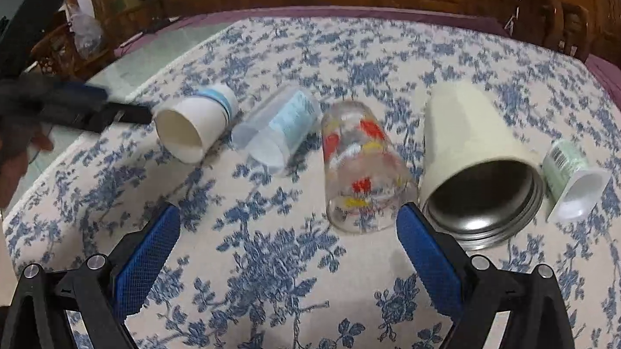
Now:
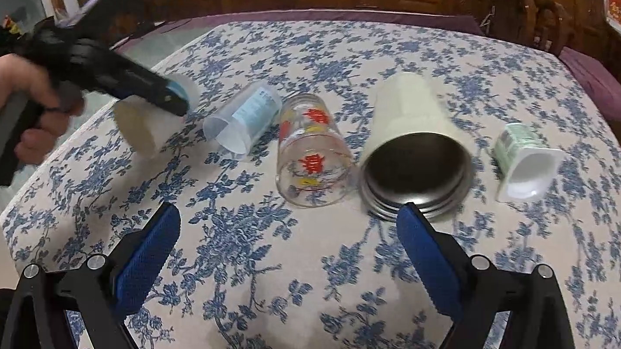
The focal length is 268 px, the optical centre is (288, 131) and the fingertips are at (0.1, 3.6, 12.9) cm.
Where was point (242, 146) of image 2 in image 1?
[280, 159]
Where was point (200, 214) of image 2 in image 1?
[230, 239]
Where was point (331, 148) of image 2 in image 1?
[389, 169]
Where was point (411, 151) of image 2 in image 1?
[482, 174]
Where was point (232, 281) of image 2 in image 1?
[271, 321]
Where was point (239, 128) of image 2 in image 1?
[276, 139]
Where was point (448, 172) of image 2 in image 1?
[509, 194]
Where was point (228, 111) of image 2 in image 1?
[262, 118]
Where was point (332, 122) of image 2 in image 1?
[387, 137]
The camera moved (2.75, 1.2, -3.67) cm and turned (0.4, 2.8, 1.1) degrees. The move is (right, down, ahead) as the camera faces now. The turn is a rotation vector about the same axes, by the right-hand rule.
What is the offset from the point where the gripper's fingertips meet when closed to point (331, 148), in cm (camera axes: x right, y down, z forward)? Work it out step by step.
Match in image 1: (389, 169)
Lens distortion: too large to triangulate
Depth ~ 20.3 cm
Right of the camera = (x - centre x) * depth / focal length = (331 - 288) * 20.3 / 268 = 3.3 cm
Down from the camera = (y - centre y) * depth / focal length = (148 - 131) * 20.3 / 268 = 1.3 cm
Offset = (right, down, depth) - fingertips = (3.3, 1.3, 20.3) - (0.1, 3.6, 12.9) = (3.2, -2.3, 7.4) cm
Between the fingers? no
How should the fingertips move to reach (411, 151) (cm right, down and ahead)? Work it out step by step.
Match in image 1: (482, 174)
Lens distortion: too large to triangulate
Depth ~ 20.3 cm
Right of the camera ~ 10.1 cm
Down from the camera ~ 1.6 cm
Offset = (right, down, depth) - fingertips = (10.1, 1.6, 20.3) - (0.1, 3.6, 12.9) = (10.0, -2.0, 7.4) cm
Between the fingers? no
